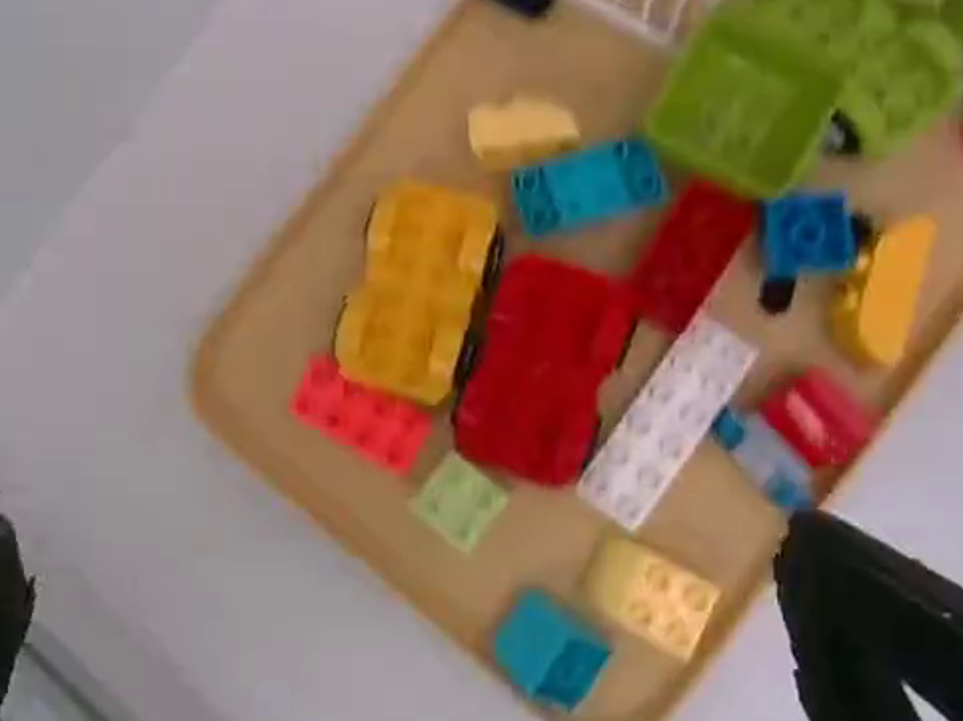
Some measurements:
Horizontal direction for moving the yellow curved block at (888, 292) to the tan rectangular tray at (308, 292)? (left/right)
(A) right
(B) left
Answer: B
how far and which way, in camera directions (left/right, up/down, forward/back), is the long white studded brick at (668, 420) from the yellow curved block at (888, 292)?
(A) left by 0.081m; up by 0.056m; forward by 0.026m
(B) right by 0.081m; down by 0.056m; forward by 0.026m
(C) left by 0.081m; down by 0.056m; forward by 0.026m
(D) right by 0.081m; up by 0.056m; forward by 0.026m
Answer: C
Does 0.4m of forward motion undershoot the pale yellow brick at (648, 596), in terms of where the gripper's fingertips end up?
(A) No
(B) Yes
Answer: A
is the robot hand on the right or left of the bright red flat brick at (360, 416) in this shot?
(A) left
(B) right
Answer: B
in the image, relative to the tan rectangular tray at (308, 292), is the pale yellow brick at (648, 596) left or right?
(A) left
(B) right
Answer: B
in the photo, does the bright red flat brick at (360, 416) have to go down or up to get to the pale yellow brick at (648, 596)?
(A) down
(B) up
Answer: A
